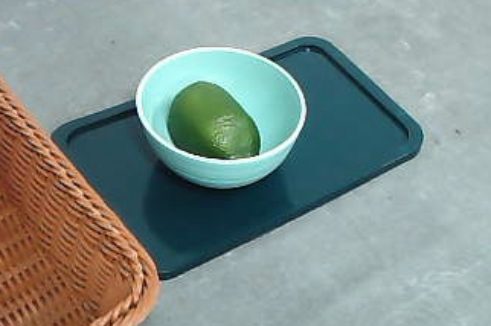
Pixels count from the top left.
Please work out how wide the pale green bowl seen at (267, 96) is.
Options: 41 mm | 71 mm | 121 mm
121 mm
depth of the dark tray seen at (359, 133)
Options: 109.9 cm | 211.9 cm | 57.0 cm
57.0 cm
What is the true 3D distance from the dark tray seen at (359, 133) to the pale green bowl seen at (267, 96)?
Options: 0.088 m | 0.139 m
0.088 m
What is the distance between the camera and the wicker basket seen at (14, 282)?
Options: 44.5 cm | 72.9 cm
44.5 cm
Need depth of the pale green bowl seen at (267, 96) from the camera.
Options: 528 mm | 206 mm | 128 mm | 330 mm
528 mm
